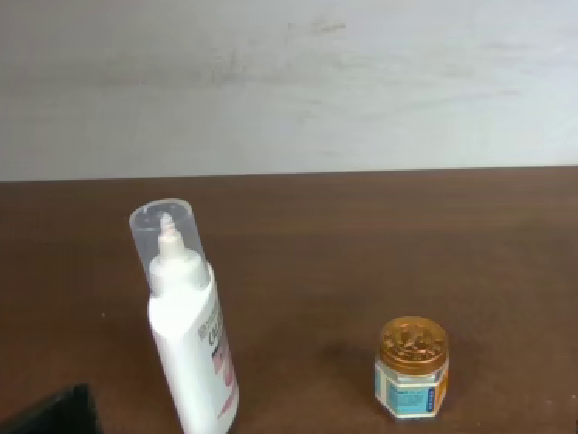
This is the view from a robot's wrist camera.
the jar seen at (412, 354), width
Approximately 1.6 inches.
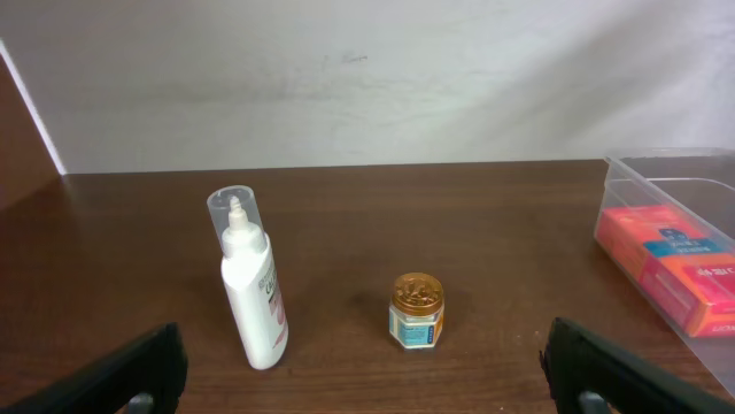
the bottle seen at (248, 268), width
Approximately 1.3 inches.
